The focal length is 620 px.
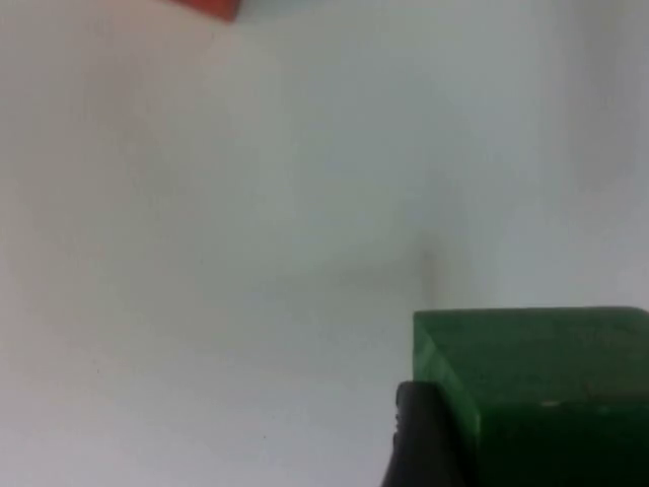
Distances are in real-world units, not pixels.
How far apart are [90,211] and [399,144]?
0.320 ft

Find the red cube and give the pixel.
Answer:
(208, 9)

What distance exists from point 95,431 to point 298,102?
0.394ft

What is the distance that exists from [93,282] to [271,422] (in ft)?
0.233

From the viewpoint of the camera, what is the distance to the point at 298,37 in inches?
7.55

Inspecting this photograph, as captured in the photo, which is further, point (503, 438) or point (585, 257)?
point (585, 257)

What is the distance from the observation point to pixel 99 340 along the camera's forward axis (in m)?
0.193

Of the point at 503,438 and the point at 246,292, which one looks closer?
the point at 503,438

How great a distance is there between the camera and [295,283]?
0.200 m

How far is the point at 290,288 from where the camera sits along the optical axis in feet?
0.655

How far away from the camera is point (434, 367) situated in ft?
0.387

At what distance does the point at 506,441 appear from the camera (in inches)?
3.59

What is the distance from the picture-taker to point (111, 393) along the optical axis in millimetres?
195

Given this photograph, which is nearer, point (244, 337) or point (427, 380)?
point (427, 380)

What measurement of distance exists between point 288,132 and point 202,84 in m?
0.029

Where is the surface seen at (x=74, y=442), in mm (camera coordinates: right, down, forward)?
(-79, 58, 195)

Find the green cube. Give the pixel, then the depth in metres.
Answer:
(532, 392), 0.095 metres

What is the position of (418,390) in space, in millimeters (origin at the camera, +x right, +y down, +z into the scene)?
(16, 24, 109)

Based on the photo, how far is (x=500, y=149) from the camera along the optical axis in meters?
0.204
